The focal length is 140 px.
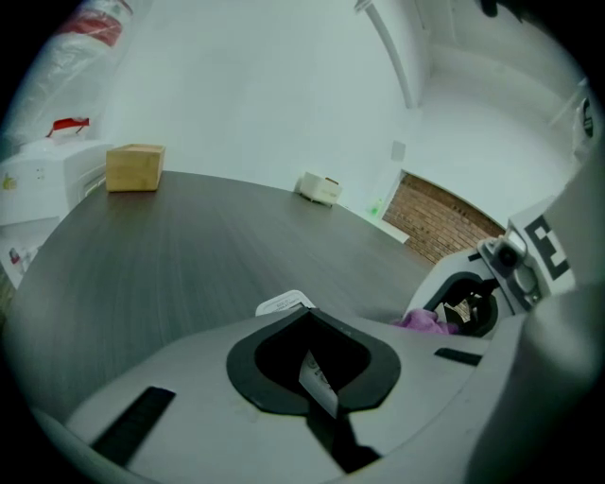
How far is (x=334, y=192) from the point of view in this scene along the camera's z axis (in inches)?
28.48

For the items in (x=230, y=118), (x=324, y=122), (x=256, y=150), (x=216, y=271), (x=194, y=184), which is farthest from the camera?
(x=324, y=122)

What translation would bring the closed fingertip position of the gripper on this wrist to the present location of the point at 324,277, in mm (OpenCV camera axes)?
(21, 2, 92)

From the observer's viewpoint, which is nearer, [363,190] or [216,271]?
[216,271]

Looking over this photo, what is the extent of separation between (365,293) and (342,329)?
0.154 m

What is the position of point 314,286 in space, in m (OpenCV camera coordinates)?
(0.012, 0.061, 0.177)

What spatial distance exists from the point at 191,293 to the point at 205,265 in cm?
4.0

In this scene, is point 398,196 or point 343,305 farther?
point 398,196

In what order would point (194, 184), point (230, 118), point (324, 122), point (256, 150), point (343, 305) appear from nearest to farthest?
point (343, 305) < point (194, 184) < point (230, 118) < point (256, 150) < point (324, 122)

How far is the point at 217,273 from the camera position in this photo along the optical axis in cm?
13.5

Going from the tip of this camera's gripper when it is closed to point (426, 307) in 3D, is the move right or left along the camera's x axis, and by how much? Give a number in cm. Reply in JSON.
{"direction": "right", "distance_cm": 10.0}

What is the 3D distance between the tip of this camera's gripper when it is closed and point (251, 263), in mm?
99

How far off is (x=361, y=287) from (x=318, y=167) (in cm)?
75.4

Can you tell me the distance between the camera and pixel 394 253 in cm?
47.7

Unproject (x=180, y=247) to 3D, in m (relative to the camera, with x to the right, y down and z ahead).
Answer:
(-0.150, 0.009, 0.139)

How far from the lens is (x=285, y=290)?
0.506 feet

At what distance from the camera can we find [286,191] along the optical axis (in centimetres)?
70.0

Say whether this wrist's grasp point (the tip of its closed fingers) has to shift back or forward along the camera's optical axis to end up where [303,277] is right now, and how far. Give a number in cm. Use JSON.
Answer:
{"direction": "forward", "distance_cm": 7.6}

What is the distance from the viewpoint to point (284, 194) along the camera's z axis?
2.013ft

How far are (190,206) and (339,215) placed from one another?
1.947ft

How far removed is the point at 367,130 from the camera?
0.845 meters

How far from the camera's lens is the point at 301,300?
13.2 centimetres

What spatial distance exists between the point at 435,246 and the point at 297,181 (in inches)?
63.66

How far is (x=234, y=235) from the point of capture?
20.6cm

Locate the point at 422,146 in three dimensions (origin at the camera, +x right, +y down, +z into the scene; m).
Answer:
(1.297, -1.040, 1.143)

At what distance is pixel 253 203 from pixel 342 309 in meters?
0.329

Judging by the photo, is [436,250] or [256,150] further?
[436,250]
